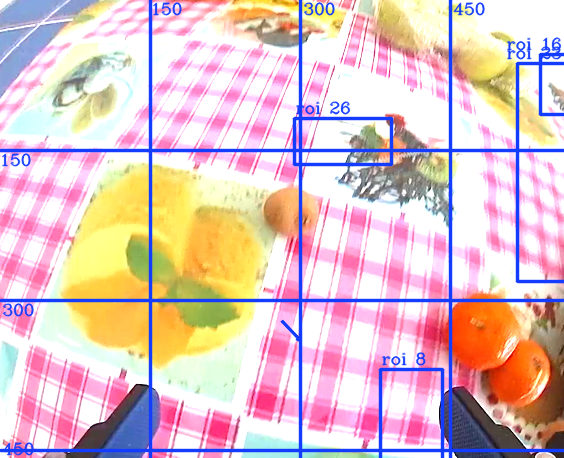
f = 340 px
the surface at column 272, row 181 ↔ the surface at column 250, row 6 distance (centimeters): 22.1
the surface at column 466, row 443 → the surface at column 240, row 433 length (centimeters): 10.1
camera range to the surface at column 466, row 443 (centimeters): 7.2
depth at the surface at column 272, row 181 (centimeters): 19.1
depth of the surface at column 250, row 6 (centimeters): 28.4
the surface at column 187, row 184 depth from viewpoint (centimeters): 18.5
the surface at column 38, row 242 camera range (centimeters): 16.2
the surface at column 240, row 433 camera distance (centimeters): 13.2
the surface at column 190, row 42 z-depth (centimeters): 24.3
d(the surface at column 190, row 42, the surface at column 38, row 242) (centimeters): 19.2
